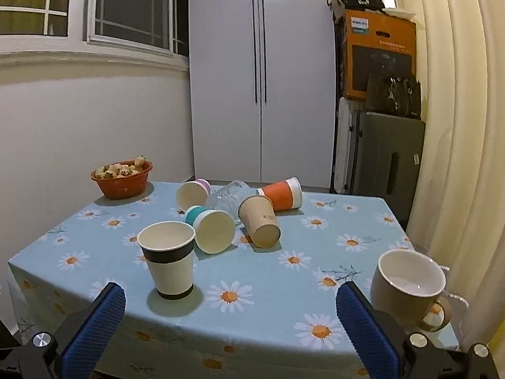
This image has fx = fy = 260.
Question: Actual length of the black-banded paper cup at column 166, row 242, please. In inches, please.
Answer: About 4.2 in.

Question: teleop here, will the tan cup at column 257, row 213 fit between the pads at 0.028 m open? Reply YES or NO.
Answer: NO

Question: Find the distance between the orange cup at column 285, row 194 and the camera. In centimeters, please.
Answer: It's roughly 55.8 cm from the lens.

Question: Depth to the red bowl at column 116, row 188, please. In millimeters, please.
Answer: It's about 656 mm away.

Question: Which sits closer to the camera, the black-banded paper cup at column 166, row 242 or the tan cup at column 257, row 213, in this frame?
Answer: The black-banded paper cup.

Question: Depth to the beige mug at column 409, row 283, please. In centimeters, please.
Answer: Looks like 30.4 cm.

